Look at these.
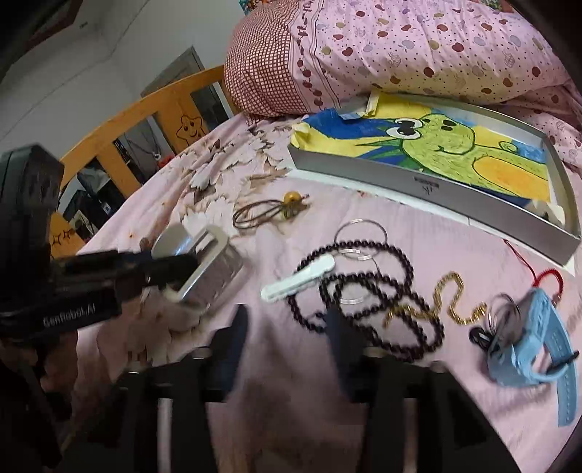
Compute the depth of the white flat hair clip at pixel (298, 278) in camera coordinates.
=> approx. 161 mm
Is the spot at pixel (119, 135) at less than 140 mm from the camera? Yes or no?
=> no
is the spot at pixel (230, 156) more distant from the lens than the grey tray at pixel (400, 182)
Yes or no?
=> yes
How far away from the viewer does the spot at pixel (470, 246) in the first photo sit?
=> approx. 131 mm
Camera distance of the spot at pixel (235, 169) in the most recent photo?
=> approx. 338 mm
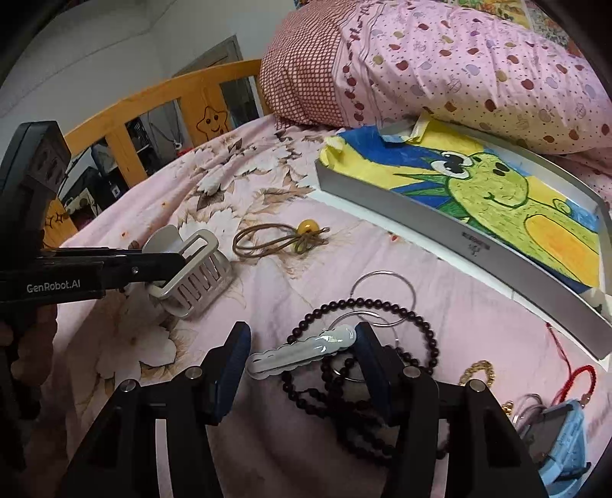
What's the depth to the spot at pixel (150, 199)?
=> approx. 329 mm
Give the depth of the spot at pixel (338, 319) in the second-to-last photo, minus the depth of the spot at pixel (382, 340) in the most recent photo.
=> -23 mm
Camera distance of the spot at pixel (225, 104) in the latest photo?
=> approx. 468 mm
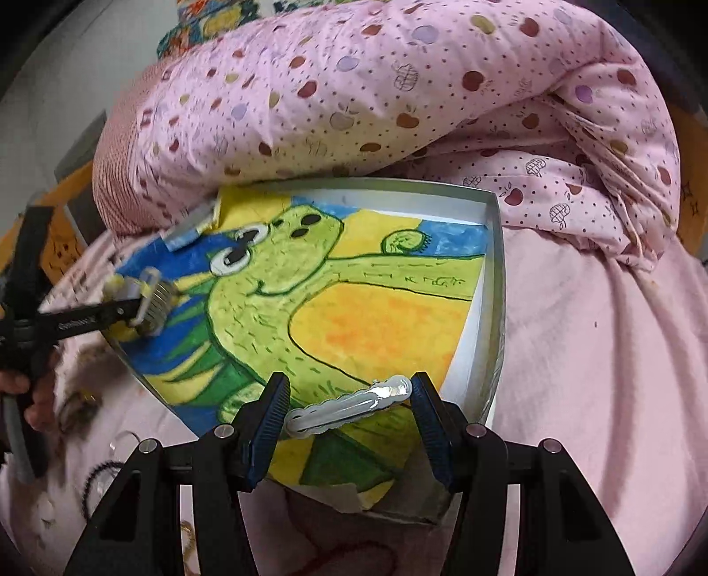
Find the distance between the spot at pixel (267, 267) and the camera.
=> approx. 239 mm
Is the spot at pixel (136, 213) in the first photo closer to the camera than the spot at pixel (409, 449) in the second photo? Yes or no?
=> no
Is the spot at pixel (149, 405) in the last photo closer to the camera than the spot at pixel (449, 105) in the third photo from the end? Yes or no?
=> yes
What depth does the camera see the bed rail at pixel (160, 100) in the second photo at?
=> approx. 335 mm
